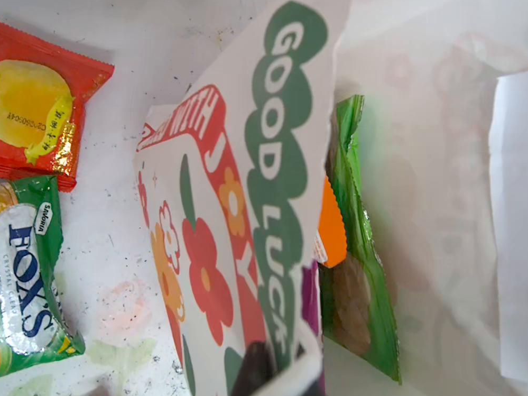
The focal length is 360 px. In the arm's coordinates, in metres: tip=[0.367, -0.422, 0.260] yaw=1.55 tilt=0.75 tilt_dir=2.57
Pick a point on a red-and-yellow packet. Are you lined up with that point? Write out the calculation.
Red-and-yellow packet: at (28, 107)
Going straight down, the gripper lands at: (230, 328)
Error right in the picture ≈ -0.094 m
Error up in the picture ≈ 0.113 m
Picture right, in the arm's axes = (cos(yaw), sin(yaw)) = (cos(1.55), sin(1.55)) = (0.021, 1.000)
Picture up, in the arm's axes = (-sin(yaw), cos(yaw)) = (-1.000, 0.021)
Move = error right * picture right + error up * picture up = -0.094 * (0.021, 1.000) + 0.113 * (-1.000, 0.021) = (-0.115, -0.092) m
Goal = tip + move = (0.367, -0.422) + (-0.115, -0.092) = (0.252, -0.514) m
Distance to move = sqrt((-0.115)^2 + (-0.092)^2) = 0.147 m
Lined up (within 0.02 m)? 0.147 >= 0.02, so no
